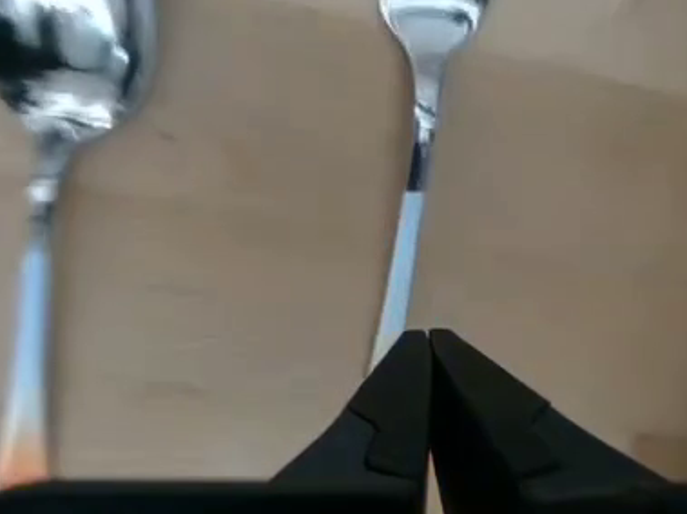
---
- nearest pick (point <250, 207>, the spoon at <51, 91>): spoon at <51, 91>
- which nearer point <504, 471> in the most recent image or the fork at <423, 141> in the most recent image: point <504, 471> in the most recent image
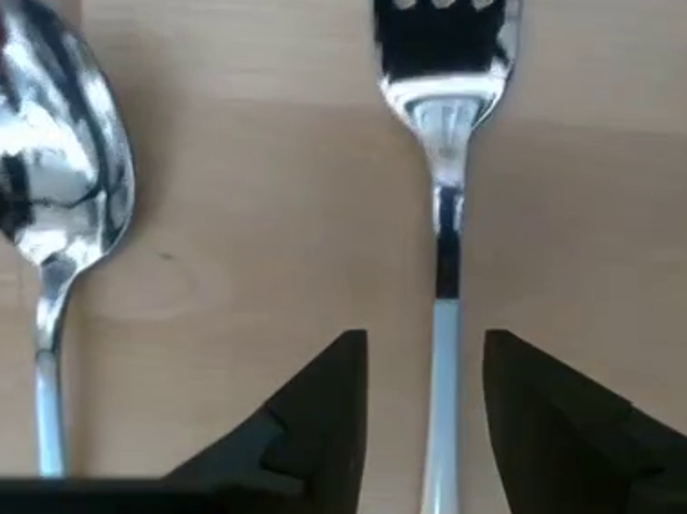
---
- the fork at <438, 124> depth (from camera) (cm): 10.9
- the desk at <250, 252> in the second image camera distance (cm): 12.1
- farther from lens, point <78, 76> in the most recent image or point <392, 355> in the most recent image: point <392, 355> in the most recent image
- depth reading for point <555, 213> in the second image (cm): 11.1
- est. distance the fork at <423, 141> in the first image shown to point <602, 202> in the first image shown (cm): 5.0
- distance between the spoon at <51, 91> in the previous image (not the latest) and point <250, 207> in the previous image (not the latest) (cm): 4.7
